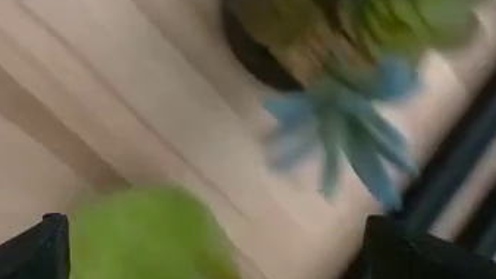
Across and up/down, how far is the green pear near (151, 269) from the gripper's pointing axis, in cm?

Go 2 centimeters to the left and 6 centimeters down.

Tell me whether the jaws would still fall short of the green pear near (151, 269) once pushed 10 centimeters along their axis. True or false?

False.

